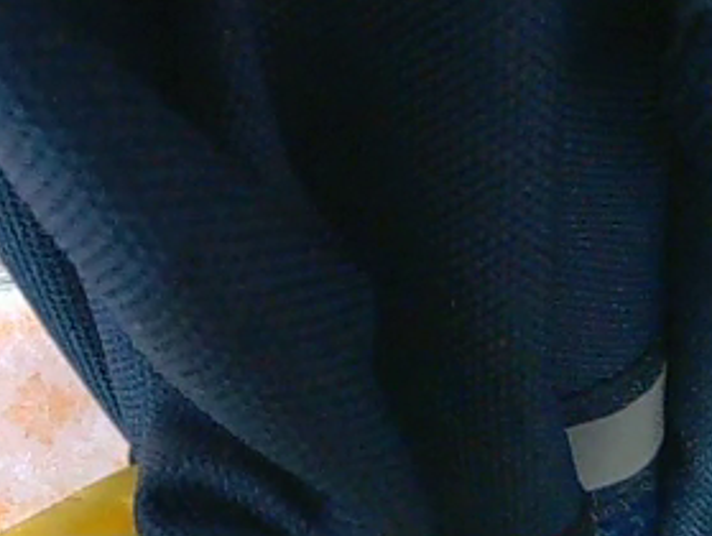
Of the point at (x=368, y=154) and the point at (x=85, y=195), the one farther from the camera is the point at (x=368, y=154).
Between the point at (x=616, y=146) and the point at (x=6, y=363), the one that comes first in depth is the point at (x=616, y=146).
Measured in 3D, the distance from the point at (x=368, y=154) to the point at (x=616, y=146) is 2 centimetres.
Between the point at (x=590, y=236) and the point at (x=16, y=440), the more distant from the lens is the point at (x=16, y=440).
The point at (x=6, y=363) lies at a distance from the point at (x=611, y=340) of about 74 centimetres.
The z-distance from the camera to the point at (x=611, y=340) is 10 centimetres.
